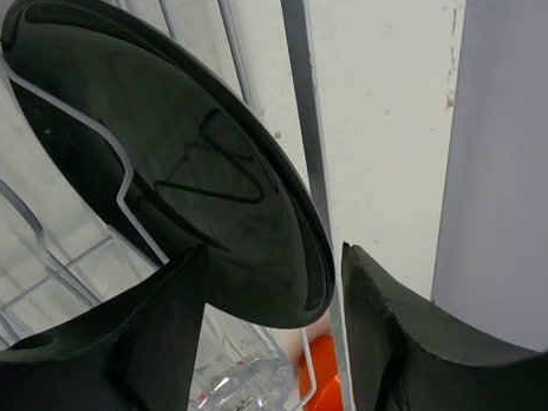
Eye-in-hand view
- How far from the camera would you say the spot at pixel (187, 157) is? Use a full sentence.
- The camera is separated from the spot at pixel (187, 157) by 5.6 in.
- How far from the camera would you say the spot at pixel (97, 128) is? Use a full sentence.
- The camera is separated from the spot at pixel (97, 128) by 5.9 in.
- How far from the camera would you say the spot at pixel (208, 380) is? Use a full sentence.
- The camera is separated from the spot at pixel (208, 380) by 8.3 in.
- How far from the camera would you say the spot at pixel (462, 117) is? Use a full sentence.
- The camera is separated from the spot at pixel (462, 117) by 18.3 in.
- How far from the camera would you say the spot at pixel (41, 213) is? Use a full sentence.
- The camera is separated from the spot at pixel (41, 213) by 9.0 in.
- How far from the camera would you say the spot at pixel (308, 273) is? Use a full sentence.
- The camera is separated from the spot at pixel (308, 273) by 6.0 in.
